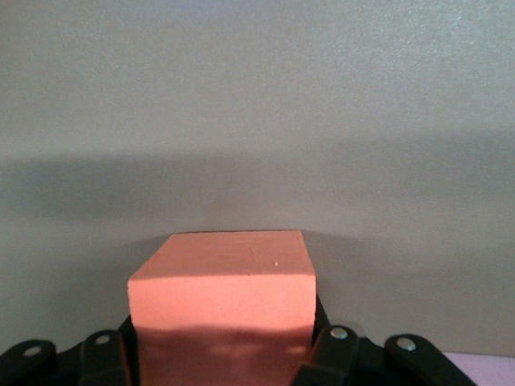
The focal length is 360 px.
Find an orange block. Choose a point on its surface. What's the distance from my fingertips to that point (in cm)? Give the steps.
Where the fingertips would meet: at (232, 296), depth ≈ 16.4 cm
Orange block: at (222, 303), depth ≈ 10.8 cm
Forward = object depth − fingertip depth = 10.8 − 16.4 = -5.6 cm
Right of the fingertips ≈ 0.1 cm
Down from the fingertips ≈ -1.8 cm
Straight-line distance = √(forward² + right² + down²) = √((-5.6)² + 0.1² + (-1.8)²) = 5.9 cm
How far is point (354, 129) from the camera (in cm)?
16.4
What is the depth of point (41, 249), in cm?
18.2
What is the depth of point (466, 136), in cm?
16.2
